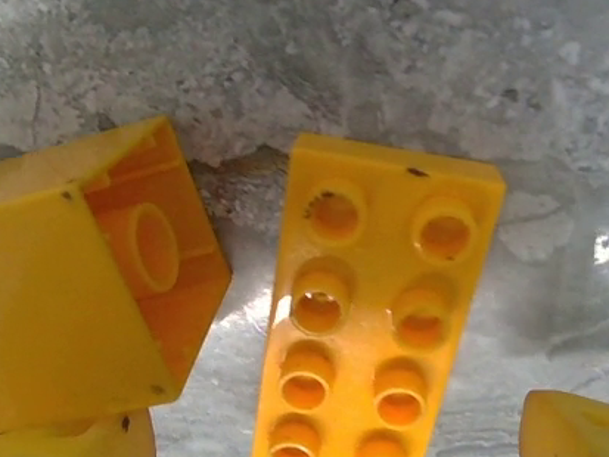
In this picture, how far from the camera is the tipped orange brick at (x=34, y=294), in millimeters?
72
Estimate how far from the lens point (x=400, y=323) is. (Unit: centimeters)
9.2
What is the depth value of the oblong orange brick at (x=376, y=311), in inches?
3.6
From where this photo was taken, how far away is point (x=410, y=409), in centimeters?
9.9
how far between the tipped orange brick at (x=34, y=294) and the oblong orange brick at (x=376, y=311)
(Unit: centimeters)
4.9
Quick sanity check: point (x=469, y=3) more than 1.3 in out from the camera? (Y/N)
Y
